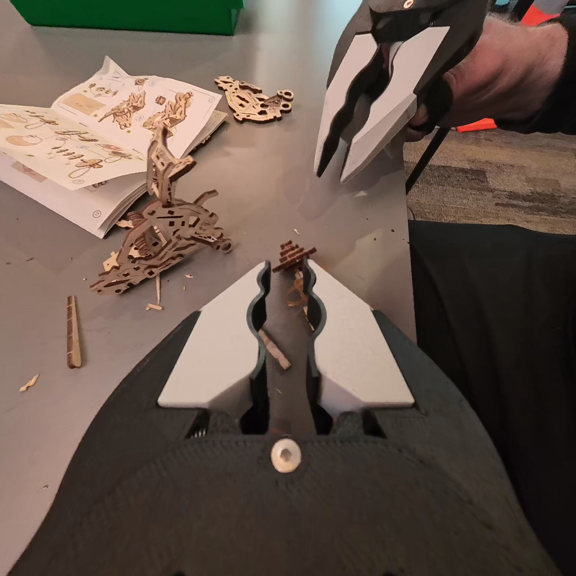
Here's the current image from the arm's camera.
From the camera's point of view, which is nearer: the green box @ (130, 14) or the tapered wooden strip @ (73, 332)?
The tapered wooden strip
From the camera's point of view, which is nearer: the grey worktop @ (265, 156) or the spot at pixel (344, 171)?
The spot at pixel (344, 171)
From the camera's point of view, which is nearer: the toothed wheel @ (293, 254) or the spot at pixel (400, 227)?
The toothed wheel @ (293, 254)
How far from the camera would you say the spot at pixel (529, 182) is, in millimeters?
1177 millimeters
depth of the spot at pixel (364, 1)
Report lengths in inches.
7.1 inches
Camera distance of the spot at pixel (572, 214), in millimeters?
1110 millimeters
